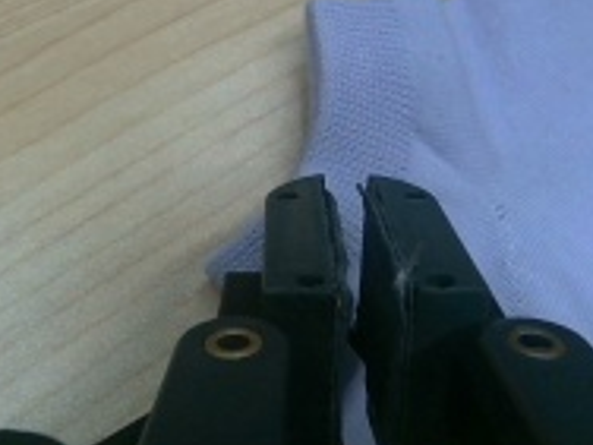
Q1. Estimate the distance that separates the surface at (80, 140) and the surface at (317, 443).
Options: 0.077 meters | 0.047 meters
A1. 0.077 meters

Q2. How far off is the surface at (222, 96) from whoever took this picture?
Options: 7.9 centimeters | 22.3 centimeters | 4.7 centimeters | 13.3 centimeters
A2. 13.3 centimeters

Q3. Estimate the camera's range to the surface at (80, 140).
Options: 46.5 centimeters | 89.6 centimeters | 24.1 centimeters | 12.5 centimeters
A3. 12.5 centimeters

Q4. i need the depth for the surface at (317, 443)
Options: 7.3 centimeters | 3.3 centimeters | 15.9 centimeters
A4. 7.3 centimeters

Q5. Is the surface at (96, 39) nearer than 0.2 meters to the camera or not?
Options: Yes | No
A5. Yes

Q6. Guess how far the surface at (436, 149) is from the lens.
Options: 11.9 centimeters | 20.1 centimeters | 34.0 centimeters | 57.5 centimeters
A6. 11.9 centimeters

